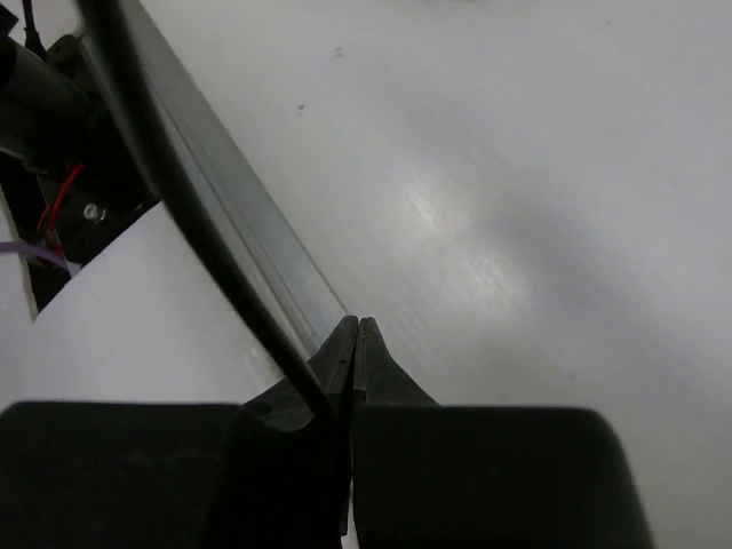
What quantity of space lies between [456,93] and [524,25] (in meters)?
0.050

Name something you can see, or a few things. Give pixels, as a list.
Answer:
- thin dark cable (230, 276)

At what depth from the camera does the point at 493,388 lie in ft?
0.606

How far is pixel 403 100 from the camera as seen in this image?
0.794ft

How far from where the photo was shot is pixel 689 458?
157 millimetres

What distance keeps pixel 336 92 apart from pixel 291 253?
0.099m

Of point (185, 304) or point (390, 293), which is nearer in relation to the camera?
point (390, 293)

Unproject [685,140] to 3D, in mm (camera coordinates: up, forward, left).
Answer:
(56, 189, -132)

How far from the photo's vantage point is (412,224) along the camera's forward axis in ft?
0.716

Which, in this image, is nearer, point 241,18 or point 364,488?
point 364,488

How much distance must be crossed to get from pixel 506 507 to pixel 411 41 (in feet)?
0.874

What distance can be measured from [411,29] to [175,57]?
0.177 m

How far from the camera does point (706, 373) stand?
0.533ft

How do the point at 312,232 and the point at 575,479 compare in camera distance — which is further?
the point at 312,232

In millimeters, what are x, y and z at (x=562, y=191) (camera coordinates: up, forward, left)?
(36, 199, -83)

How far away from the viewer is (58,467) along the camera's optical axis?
31mm

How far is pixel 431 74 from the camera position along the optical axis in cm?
24.1

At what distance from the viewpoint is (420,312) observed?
0.204 meters
